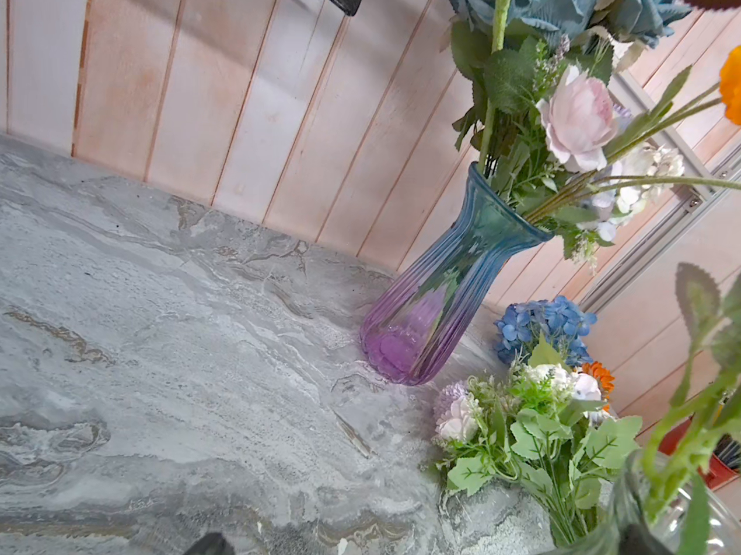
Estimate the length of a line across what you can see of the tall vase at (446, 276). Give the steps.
True size ≈ 20.8 cm
Endpoints: (372, 366), (506, 206)
Apparent size = √((506 − 372)² + (366 − 206)²) = 209 px
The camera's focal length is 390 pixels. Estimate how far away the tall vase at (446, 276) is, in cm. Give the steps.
Depth = focal length × true size / apparent size = 390 × 20.8 / 209 = 38.8 cm
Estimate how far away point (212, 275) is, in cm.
39.1
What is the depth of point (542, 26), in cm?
29.4
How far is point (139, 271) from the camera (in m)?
0.346
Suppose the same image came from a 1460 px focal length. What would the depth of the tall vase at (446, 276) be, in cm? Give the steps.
Depth = focal length × true size / apparent size = 1460 × 20.8 / 209 = 145.3 cm
